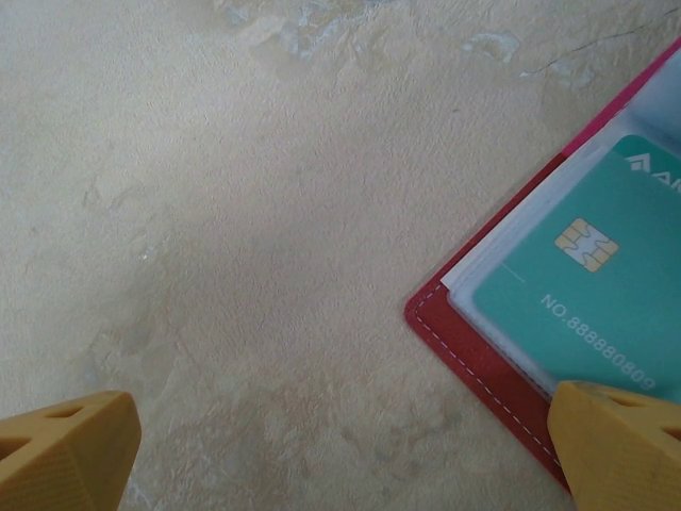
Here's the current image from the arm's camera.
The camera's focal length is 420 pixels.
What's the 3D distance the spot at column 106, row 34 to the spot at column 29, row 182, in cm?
They're about 6.7 centimeters apart.
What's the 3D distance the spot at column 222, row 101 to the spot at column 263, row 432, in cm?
They're about 10.8 centimeters apart.
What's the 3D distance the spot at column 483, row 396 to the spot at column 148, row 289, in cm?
They're about 10.7 centimeters apart.
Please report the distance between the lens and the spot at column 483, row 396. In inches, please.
It's about 4.0 inches away.
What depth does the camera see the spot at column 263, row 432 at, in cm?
Somewhere near 11.6 centimeters.
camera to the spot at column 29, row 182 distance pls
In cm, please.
Estimated at 16.3 centimeters.
